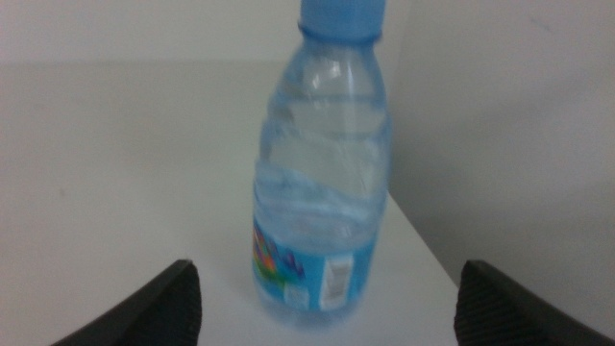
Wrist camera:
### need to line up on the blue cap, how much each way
Lining up the fingers on the blue cap means moving them 0.2 inches to the right and 2.7 inches up.

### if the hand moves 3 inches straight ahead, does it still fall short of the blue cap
no

